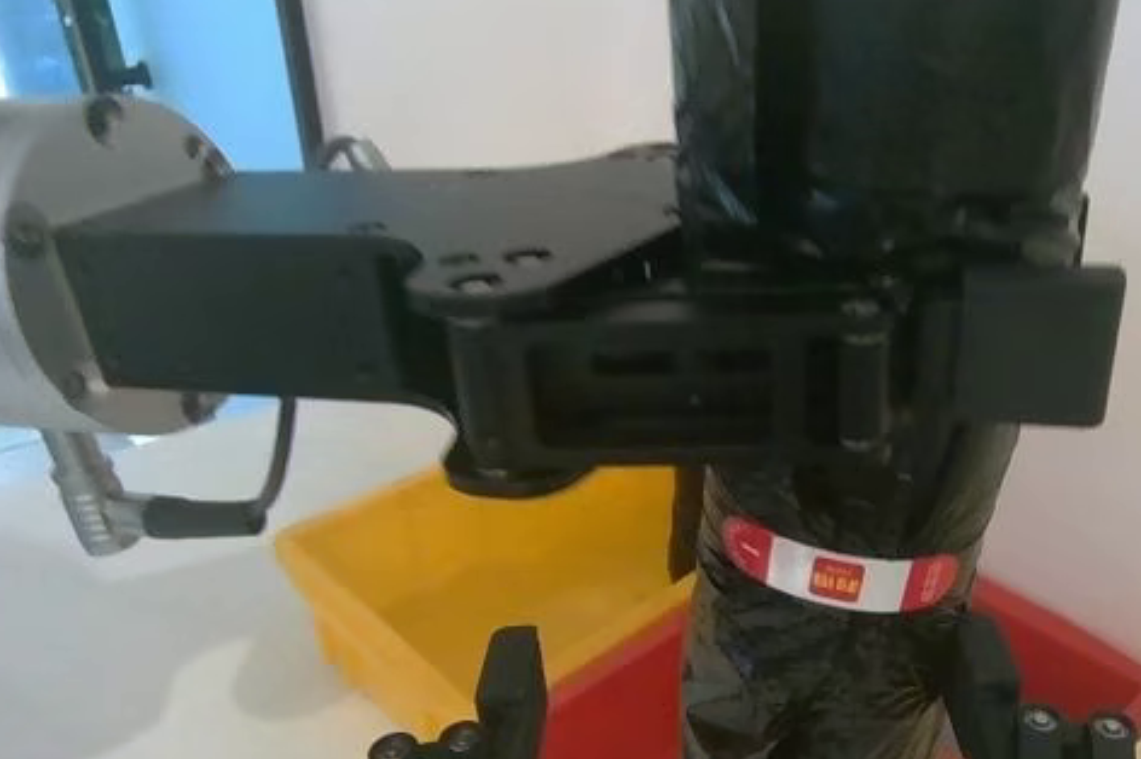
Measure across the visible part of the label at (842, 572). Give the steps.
Real size: about 3.3 cm
Opposite edges: (729, 553), (948, 590)
Size in pixels = sqrt((948 - 729)^2 + (590 - 553)^2) = 222 px
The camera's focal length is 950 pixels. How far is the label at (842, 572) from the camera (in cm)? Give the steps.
Depth = focal length * real size / size in pixels = 950 * 3.3 / 222 = 14.1 cm
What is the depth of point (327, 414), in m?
0.703
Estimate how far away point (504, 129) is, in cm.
64.0
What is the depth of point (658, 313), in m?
0.104
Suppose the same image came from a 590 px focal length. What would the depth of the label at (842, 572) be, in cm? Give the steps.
Depth = focal length * real size / size in pixels = 590 * 3.3 / 222 = 8.8 cm
